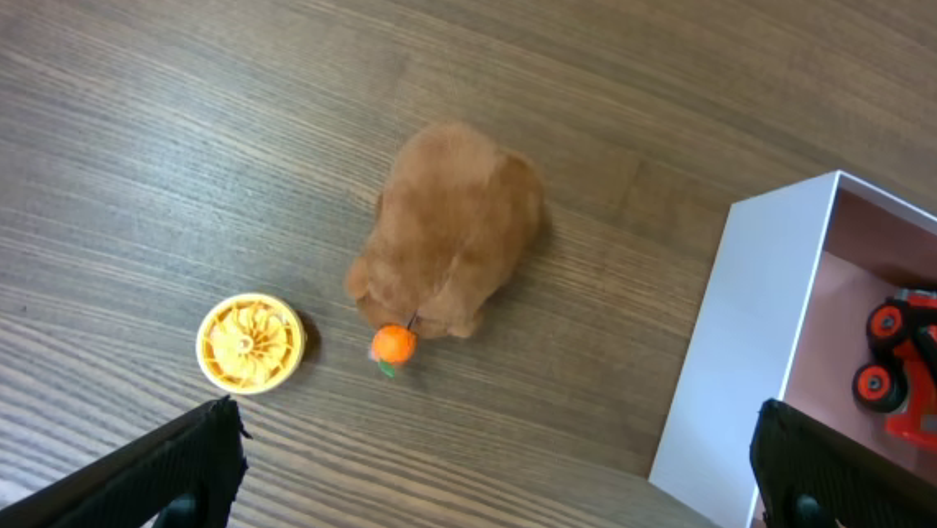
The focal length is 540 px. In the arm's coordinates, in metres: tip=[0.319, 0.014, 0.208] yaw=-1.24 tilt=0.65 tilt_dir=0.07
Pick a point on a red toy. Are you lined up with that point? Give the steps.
Red toy: at (896, 392)
Going straight down, the gripper lands at: (425, 359)
Offset right in the picture ≈ 0.295 m
Offset up in the picture ≈ -0.020 m
Picture right, in the arm's axes = (cos(yaw), sin(yaw)) = (cos(-1.24), sin(-1.24)) = (0.325, -0.946)
Picture up, in the arm's axes = (-sin(yaw), cos(yaw)) = (0.946, 0.325)
Move = offset right × picture right + offset up × picture up = 0.295 × (0.325, -0.946) + (-0.020) × (0.946, 0.325) = (0.077, -0.286) m
Goal = tip + move = (0.319, 0.014) + (0.077, -0.286) = (0.396, -0.272) m
Distance to move = √(0.077² + (-0.286)²) = 0.296 m
Lined up (within 0.02 m)? 0.296 ≥ 0.02, so no
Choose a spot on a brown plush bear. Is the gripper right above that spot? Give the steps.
Brown plush bear: at (461, 198)
Going straight down, the gripper lands at: (425, 359)
Offset right in the picture ≈ 0.009 m
Offset up in the picture ≈ 0.075 m
Picture right, in the arm's axes = (cos(yaw), sin(yaw)) = (cos(-1.24), sin(-1.24)) = (0.325, -0.946)
Picture up, in the arm's axes = (-sin(yaw), cos(yaw)) = (0.946, 0.325)
Move = offset right × picture right + offset up × picture up = 0.009 × (0.325, -0.946) + 0.075 × (0.946, 0.325) = (0.074, 0.016) m
Goal = tip + move = (0.319, 0.014) + (0.074, 0.016) = (0.393, 0.030) m
Distance to move = √(0.074² + 0.016²) = 0.076 m
Lined up (within 0.02 m)? 0.076 ≥ 0.02, so no
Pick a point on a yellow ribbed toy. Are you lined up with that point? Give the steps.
Yellow ribbed toy: at (249, 336)
Going straight down, the gripper lands at: (425, 359)
Offset right in the picture ≈ -0.088 m
Offset up in the picture ≈ 0.013 m
Picture right, in the arm's axes = (cos(yaw), sin(yaw)) = (cos(-1.24), sin(-1.24)) = (0.325, -0.946)
Picture up, in the arm's axes = (-sin(yaw), cos(yaw)) = (0.946, 0.325)
Move = offset right × picture right + offset up × picture up = -0.088 × (0.325, -0.946) + 0.013 × (0.946, 0.325) = (-0.016, 0.087) m
Goal = tip + move = (0.319, 0.014) + (-0.016, 0.087) = (0.303, 0.101) m
Distance to move = √((-0.016)² + 0.087²) = 0.088 m
Lined up (within 0.02 m)? 0.088 ≥ 0.02, so no
